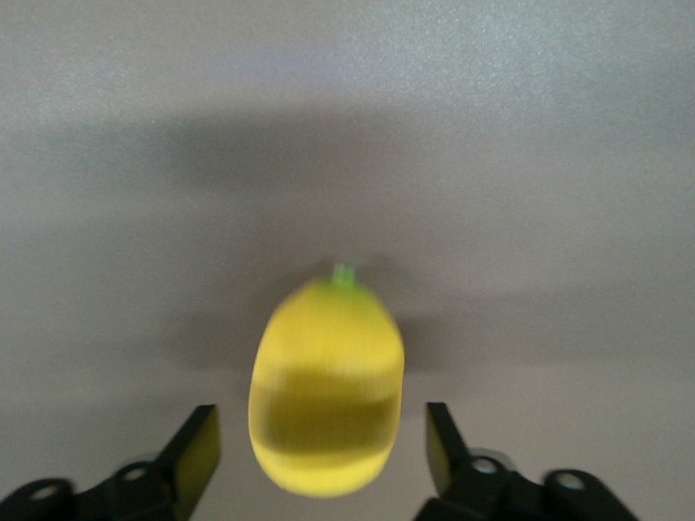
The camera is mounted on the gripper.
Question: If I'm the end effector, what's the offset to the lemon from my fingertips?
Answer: Move the gripper 0.1 inches to the right, 0.7 inches up and 0.4 inches back.

